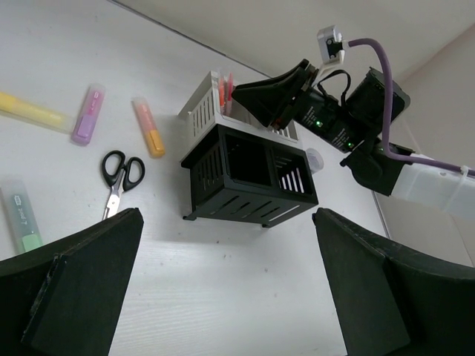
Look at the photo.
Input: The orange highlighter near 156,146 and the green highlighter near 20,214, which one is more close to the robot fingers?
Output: the green highlighter
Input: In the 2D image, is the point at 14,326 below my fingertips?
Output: yes
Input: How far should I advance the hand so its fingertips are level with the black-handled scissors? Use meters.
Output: roughly 0.194 m
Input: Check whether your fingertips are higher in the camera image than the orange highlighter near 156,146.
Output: no
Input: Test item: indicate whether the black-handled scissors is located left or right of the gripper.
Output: left
